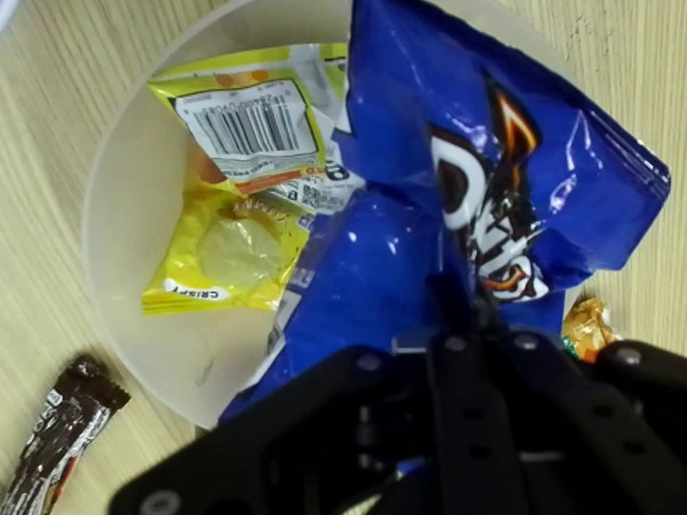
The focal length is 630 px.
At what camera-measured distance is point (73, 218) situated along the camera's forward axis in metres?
0.296

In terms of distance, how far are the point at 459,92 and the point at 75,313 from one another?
0.251m

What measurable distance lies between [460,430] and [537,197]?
0.071m

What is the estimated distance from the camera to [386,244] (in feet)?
0.519

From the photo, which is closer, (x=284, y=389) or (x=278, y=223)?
(x=284, y=389)

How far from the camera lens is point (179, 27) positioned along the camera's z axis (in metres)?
0.270

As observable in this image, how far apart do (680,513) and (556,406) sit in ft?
0.089

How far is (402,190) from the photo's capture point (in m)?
0.156

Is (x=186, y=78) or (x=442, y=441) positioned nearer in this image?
(x=442, y=441)

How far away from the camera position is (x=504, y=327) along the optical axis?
13.8 centimetres

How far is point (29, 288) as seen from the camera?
1.010 ft

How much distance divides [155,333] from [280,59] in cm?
11.8

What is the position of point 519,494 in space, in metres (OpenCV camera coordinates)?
(0.022, 0.030, 0.078)

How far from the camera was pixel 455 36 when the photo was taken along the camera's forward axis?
5.43 inches

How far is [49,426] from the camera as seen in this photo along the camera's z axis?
1.076 ft

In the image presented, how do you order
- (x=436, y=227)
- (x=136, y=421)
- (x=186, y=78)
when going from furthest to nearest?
1. (x=136, y=421)
2. (x=186, y=78)
3. (x=436, y=227)

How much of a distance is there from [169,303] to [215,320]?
0.028 meters

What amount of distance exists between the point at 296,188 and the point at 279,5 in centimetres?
6.8

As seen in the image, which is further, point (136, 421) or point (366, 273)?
point (136, 421)

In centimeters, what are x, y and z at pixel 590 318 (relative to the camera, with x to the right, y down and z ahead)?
(14.4, 3.5, 36.6)

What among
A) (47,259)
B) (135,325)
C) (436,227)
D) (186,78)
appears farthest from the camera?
(47,259)

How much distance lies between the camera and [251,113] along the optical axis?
0.704ft

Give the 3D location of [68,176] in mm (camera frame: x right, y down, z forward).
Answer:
(-126, -37, 287)
